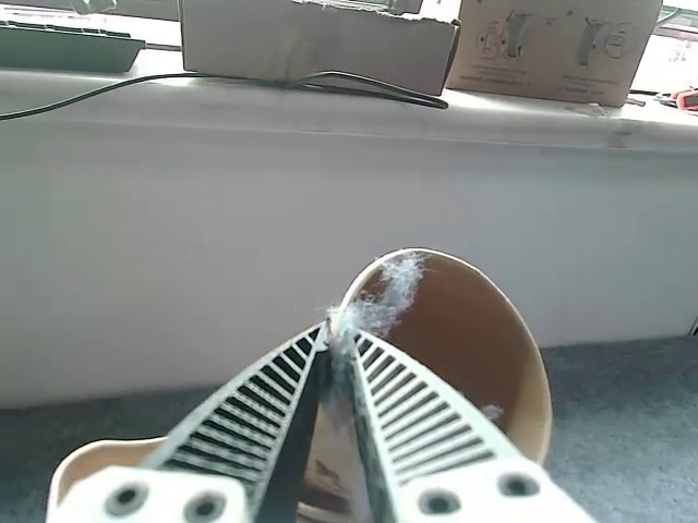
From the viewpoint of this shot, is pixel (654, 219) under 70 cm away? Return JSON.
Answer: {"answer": true}
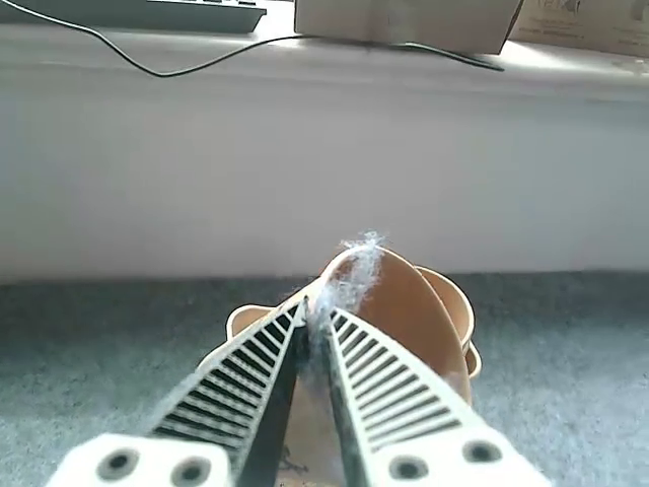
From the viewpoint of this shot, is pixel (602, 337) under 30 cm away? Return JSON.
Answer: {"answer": false}
